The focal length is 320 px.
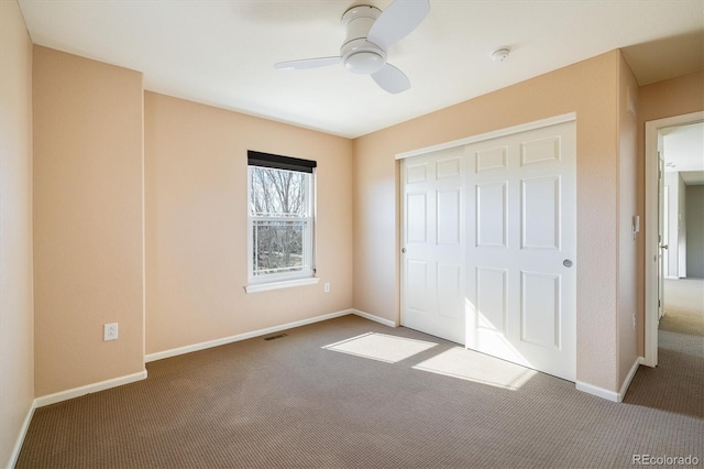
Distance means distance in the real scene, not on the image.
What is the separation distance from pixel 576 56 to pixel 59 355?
432cm

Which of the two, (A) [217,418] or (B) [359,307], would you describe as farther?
(B) [359,307]

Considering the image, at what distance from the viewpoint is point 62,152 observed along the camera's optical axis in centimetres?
233

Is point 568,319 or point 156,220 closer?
point 568,319

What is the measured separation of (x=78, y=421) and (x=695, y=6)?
4.46 metres

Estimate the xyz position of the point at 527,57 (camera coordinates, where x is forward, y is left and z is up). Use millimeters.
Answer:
(2391, -1295, 1303)

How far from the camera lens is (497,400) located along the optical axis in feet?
7.68

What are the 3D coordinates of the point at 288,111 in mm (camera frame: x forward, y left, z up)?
(3543, 692, 1342)

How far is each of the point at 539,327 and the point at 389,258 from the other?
1825mm

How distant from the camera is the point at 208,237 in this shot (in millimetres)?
3377

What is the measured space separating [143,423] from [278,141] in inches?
118

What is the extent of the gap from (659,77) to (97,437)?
15.8ft

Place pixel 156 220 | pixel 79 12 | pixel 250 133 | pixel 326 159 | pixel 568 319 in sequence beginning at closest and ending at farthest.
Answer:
pixel 79 12 < pixel 568 319 < pixel 156 220 < pixel 250 133 < pixel 326 159

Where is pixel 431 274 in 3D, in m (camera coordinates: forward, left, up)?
(3.73, -0.92, -0.46)

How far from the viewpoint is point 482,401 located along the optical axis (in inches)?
91.5

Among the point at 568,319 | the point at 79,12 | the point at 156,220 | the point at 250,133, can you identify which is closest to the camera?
the point at 79,12

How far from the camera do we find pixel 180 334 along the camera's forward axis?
3.21 metres

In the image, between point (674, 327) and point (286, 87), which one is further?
point (674, 327)

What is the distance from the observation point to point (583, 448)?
182 cm

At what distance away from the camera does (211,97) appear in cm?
315

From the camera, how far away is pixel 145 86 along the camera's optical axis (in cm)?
291

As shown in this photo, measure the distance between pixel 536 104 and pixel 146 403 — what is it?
12.4 ft

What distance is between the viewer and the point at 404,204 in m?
4.02
